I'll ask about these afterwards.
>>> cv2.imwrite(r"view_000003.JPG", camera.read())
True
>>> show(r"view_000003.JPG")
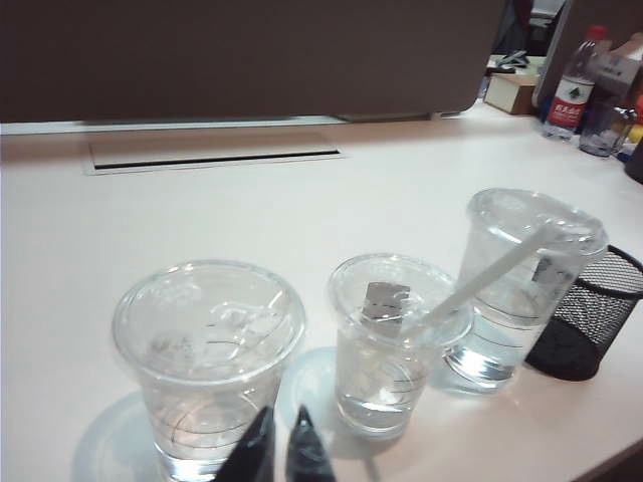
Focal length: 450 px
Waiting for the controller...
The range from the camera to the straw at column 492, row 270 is 31.0 cm.
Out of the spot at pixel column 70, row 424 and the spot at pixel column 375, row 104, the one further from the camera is the spot at pixel column 375, row 104.
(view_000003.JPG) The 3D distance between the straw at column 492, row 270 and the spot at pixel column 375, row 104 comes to 69.3 cm.
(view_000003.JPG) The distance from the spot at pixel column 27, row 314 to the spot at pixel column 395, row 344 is 31.5 cm.
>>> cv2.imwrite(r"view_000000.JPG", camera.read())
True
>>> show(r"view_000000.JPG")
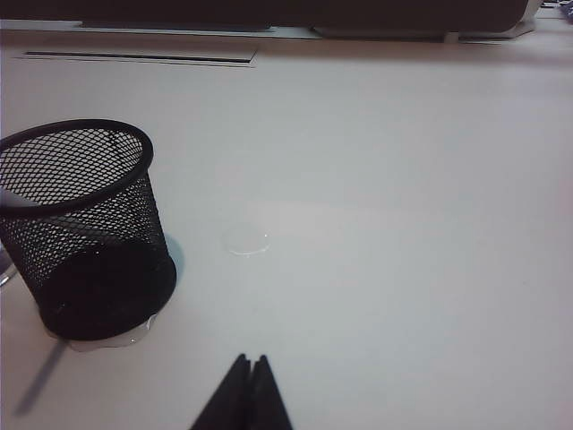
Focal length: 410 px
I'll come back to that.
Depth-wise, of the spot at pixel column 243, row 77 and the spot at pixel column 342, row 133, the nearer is the spot at pixel column 342, row 133.
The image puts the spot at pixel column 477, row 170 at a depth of 38.9 cm.
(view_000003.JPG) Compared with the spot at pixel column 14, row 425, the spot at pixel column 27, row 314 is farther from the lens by 8.4 cm.
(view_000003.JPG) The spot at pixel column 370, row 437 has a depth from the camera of 32.8 cm.
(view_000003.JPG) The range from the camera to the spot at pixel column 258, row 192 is 63.0 cm.
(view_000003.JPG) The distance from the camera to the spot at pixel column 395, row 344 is 26.9 cm.
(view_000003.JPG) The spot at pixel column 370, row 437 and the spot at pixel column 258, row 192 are 38.9 cm apart.
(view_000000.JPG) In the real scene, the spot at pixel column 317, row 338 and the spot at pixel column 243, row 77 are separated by 44.6 cm, point to point.
